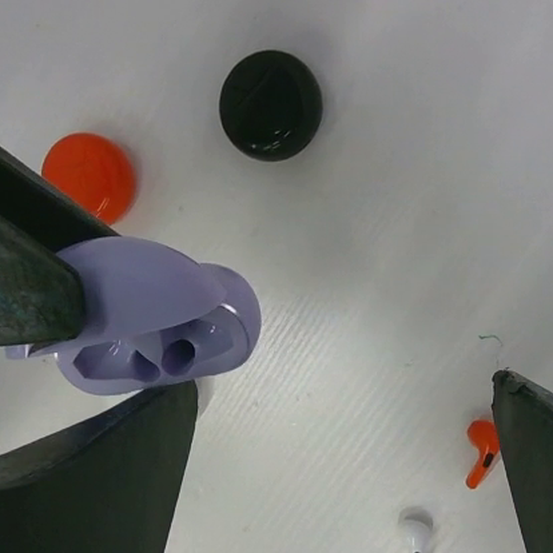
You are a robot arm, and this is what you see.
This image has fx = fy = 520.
If the white earbud at pixel [417, 528] were pushed sideways until it fit snugly against the black disc, which way would it travel in the photo, left or right? -> Left
Does a push to the left in the image carry the black disc toward or away from the white earbud at pixel [417, 528]? -> Away from
In top-left-origin pixel coordinates, is the y of the black disc minus the y of the white earbud at pixel [417, 528] positive or negative? -> Negative
If y grows downward from the top of the photo, does the white earbud at pixel [417, 528] have a smaller y than the black disc? -> No
